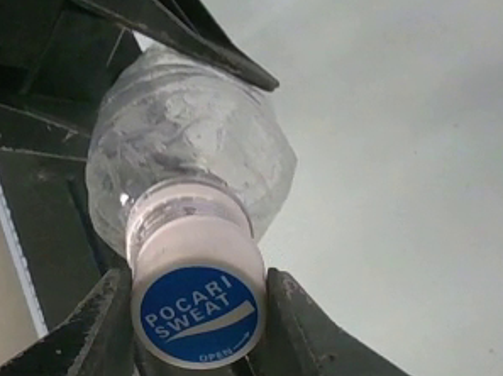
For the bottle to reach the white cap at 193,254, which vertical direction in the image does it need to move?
down
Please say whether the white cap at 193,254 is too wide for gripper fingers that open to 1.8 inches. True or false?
false
